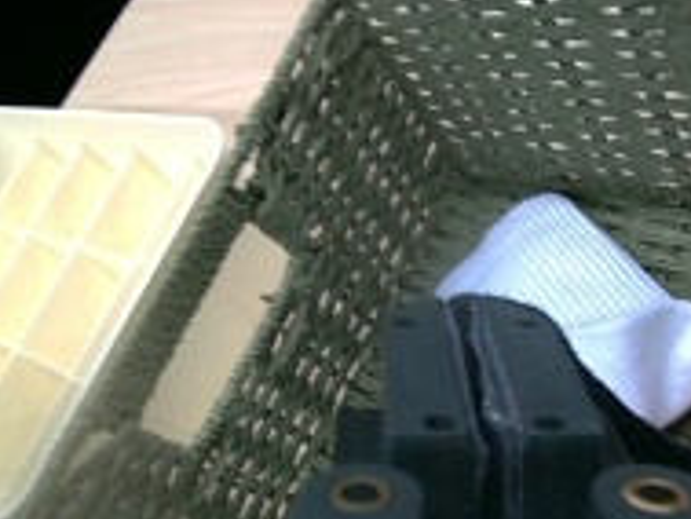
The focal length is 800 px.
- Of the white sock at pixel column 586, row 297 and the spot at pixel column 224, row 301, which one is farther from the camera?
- The spot at pixel column 224, row 301.
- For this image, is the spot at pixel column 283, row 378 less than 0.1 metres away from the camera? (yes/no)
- No
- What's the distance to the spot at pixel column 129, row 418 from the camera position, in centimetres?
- About 25.5 centimetres.
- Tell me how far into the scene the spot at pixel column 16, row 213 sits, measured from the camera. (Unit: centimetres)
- The depth is 52.2 centimetres.
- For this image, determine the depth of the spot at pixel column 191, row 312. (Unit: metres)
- That's 0.266 metres.
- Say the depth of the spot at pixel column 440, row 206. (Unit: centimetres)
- The camera is 35.6 centimetres from the spot at pixel column 440, row 206.
